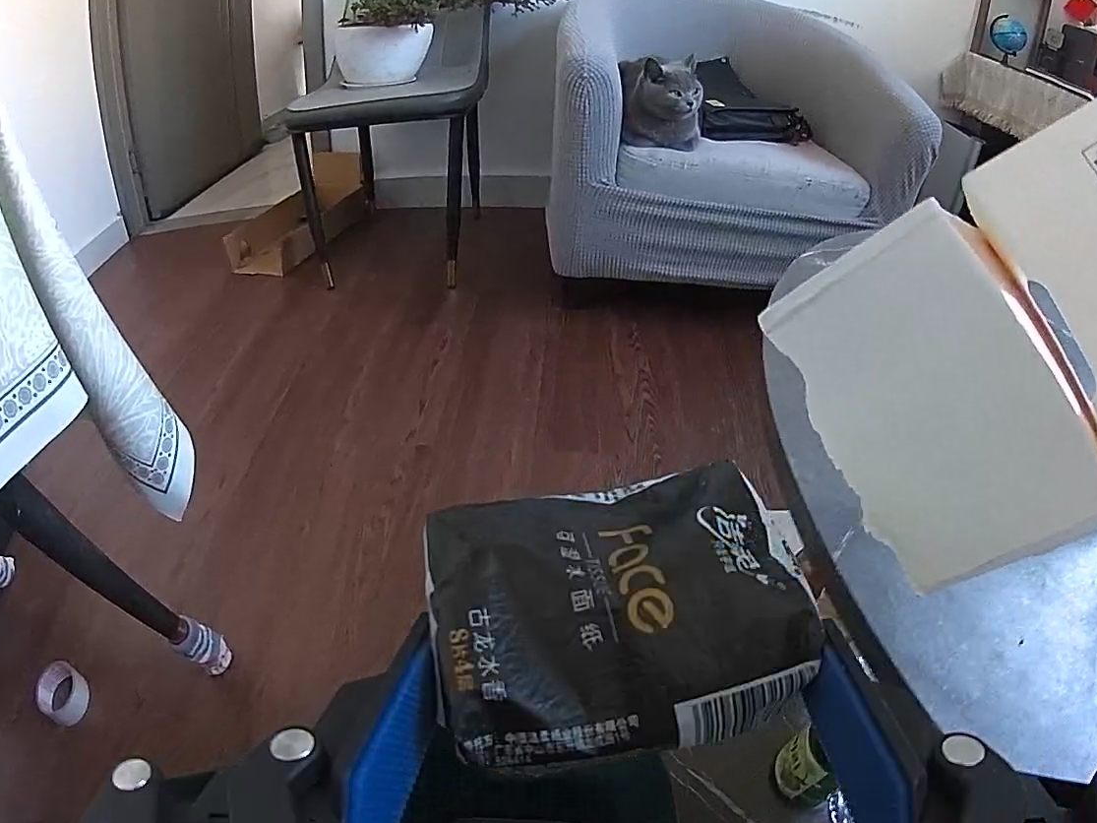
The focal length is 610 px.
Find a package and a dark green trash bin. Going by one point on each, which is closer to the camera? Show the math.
Package: at (648, 614), depth: about 10.4 cm
Dark green trash bin: at (621, 800), depth: about 43.4 cm
Depths: 10.4 < 43.4
Closer to the camera: package
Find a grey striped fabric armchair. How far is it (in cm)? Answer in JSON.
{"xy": [719, 210], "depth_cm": 98.7}
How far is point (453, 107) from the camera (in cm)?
97.4
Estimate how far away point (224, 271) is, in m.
1.274
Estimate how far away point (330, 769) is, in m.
0.071
